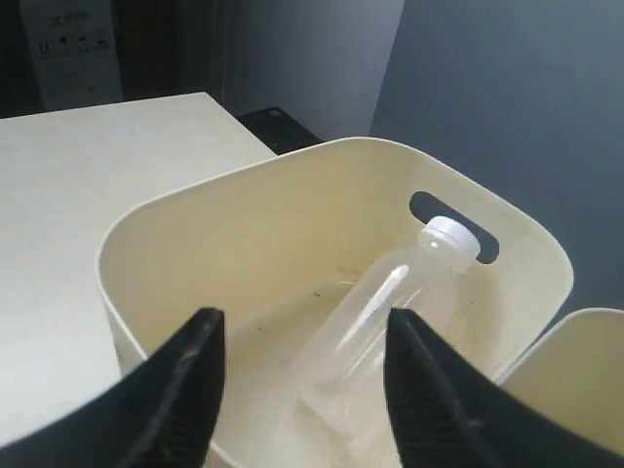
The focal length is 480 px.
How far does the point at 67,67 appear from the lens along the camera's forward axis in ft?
3.898

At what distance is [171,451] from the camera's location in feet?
0.245

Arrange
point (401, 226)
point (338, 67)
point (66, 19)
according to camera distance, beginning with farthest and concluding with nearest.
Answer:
point (66, 19)
point (338, 67)
point (401, 226)

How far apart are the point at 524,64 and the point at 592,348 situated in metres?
0.442

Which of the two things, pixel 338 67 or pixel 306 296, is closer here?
pixel 306 296

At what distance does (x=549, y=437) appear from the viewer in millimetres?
67

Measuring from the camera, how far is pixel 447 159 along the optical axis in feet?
2.413

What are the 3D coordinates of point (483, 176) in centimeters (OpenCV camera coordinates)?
(24.8, -5.3, 69.4)

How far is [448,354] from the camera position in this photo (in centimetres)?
9.3

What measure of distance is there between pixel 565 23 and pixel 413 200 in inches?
13.83

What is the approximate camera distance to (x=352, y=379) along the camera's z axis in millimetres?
337

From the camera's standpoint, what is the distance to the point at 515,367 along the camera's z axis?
207mm

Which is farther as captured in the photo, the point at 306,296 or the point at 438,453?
the point at 306,296

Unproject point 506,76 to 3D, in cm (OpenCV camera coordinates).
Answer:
(25.2, -17.7, 62.4)

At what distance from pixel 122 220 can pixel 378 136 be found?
2.204 ft

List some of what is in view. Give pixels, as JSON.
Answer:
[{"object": "bottle", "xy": [376, 316]}]

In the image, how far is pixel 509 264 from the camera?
0.312 meters

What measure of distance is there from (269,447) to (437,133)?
1.811 feet
